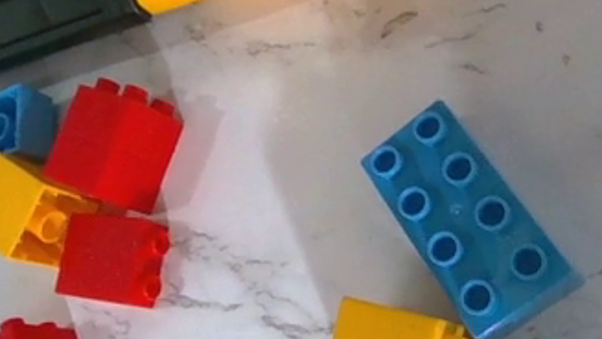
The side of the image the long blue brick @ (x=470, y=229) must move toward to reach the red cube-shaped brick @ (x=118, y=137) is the left.
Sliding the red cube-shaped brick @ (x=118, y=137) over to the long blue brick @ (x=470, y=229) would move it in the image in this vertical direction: down.
